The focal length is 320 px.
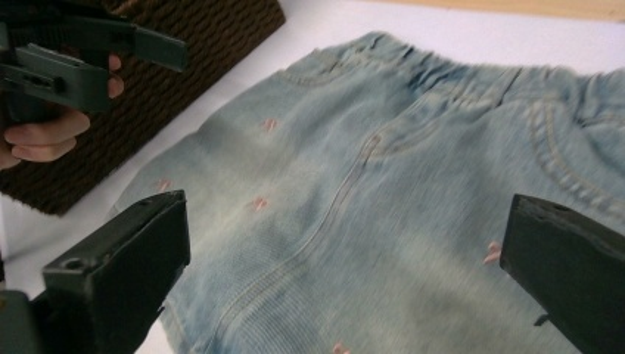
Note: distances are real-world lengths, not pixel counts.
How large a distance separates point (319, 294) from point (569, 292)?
5.46 inches

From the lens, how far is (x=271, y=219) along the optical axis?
0.752 ft

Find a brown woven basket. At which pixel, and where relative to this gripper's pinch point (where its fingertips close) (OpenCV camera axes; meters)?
(214, 30), offset (-0.126, -0.182, 0.268)

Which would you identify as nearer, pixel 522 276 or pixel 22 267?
pixel 522 276

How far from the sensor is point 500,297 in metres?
0.153

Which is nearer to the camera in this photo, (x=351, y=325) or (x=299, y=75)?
(x=351, y=325)

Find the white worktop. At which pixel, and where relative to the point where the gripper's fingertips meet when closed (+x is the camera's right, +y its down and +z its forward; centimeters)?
(46, 227), offset (-30.5, 5.0, 24.2)

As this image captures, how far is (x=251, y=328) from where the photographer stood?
0.592ft

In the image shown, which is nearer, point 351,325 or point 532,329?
point 532,329

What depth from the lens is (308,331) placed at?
0.180 m

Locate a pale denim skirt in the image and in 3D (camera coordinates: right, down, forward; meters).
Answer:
(413, 183), at (0.060, 0.004, 0.191)

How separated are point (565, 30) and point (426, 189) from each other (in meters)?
0.202

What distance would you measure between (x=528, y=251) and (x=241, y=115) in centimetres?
25.8

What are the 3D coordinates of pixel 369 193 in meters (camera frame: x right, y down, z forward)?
(0.036, 0.011, 0.203)

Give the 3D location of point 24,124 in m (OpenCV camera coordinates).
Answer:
(-0.207, -0.038, 0.229)

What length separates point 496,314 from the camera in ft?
0.495

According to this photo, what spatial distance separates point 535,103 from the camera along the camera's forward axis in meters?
0.193

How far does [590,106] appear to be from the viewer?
7.35 inches

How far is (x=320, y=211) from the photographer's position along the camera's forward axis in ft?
0.720

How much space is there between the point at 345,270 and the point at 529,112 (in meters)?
0.146
